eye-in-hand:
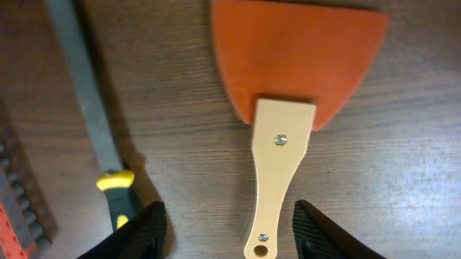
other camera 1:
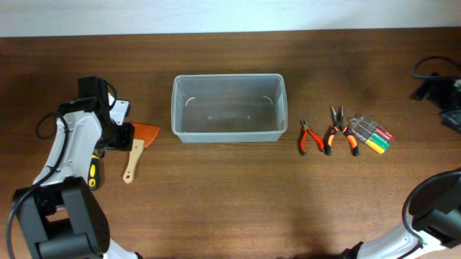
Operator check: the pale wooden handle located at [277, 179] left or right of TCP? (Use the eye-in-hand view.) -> right
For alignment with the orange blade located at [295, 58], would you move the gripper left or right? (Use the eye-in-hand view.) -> right
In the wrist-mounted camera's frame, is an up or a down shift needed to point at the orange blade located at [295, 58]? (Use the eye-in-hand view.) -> up
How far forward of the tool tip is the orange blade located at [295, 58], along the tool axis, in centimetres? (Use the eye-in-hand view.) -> about 7.1 centimeters
